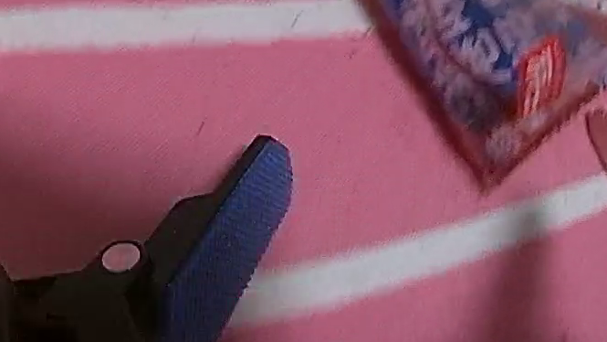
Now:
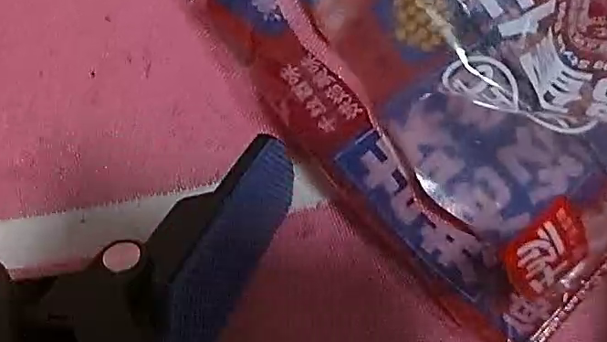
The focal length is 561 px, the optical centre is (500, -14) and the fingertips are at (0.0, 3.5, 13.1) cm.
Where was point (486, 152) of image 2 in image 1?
[486, 20]
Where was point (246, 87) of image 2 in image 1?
out of view
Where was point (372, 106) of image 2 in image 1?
out of view
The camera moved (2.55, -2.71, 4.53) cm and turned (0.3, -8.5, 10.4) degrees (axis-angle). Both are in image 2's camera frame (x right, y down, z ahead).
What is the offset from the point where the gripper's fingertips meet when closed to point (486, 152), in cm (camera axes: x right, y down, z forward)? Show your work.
Same point in image 1: (486, 20)
Lens distortion: small
Without the rotation = (486, 20) rotated by (-0.3, 8.5, -10.4) degrees = (576, 18)
Disparity in y = 18 - 152 = -134 px
Pixels from centre = 18 - (-14) = 32 px
Depth = (focal length · move down - pixels from centre · move ahead) / disparity = (561 · (-2.71) - 32 · 4.53) / (-134) = (-1520.31 - 144.96) / (-134) = -1665.27 / (-134) = 12.4 cm
Right of the camera = (x - centre x) · depth / focal length = (486 - 500) · 12.4 / 561 = -0.3 cm
Down from the camera = (y - centre y) · depth / focal length = (152 - (-14)) · 12.4 / 561 = 3.7 cm
From the fingertips = (right, down, depth) - fingertips = (-0.3, 3.7, 12.4) - (0.0, 3.5, 13.1) = (-0.3, 0.2, -0.7) cm
Would the fingertips close on that exact spot? yes
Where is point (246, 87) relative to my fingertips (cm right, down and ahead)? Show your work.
Same point in image 1: out of view, so can't triangulate
Estimated depth ≈ 11.1 cm
Right of the camera ≈ -5.5 cm
Down from the camera ≈ 2.2 cm
From the fingertips = (right, down, depth) - fingertips = (-5.5, 2.2, 11.1) - (0.0, 3.5, 13.1) = (-5.5, -1.3, -2.0) cm
Would the fingertips close on that exact spot? no
